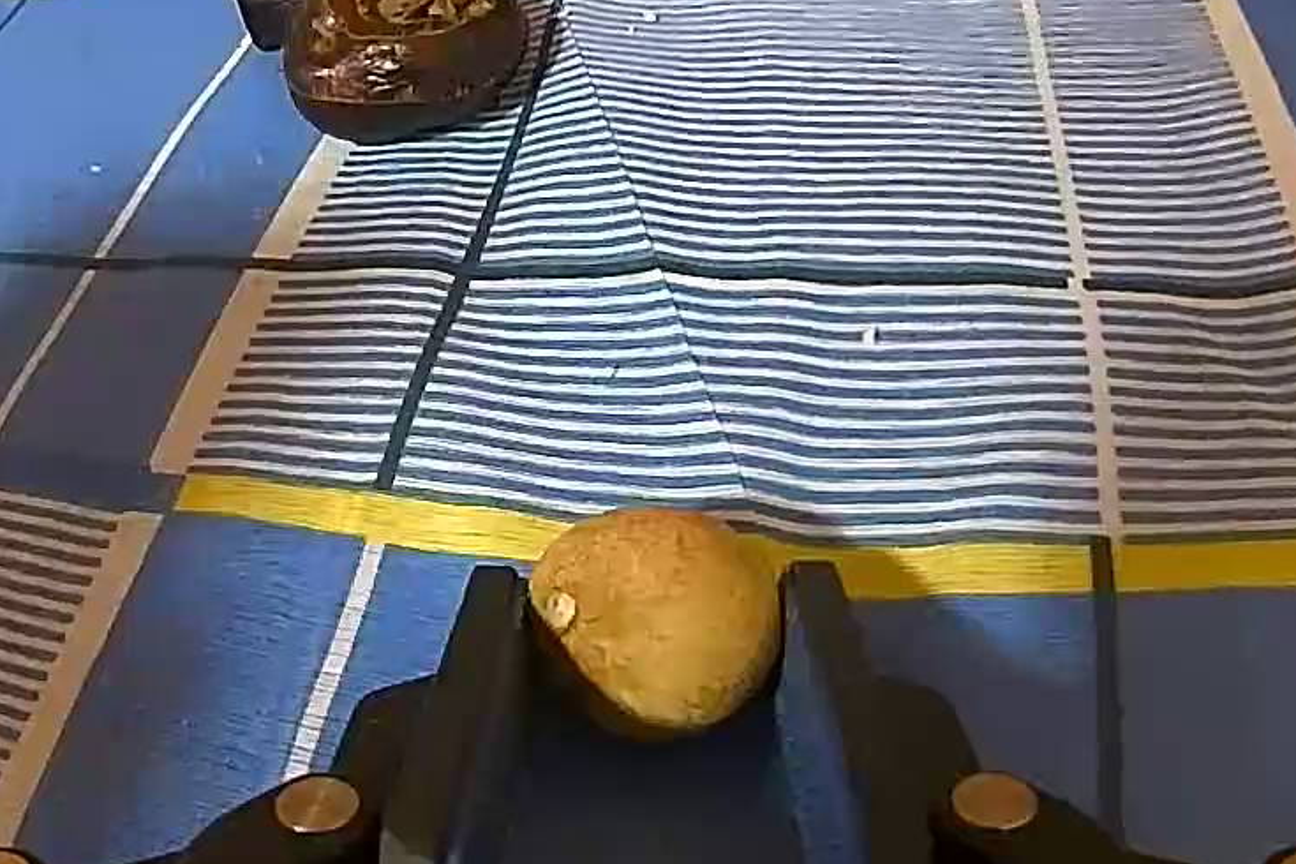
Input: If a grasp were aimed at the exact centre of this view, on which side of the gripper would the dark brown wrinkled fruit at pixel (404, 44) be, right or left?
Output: Left.
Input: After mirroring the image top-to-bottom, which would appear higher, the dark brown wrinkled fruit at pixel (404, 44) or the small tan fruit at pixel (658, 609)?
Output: The small tan fruit.
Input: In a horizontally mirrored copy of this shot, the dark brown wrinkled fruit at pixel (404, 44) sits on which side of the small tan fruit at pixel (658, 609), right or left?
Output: Right.
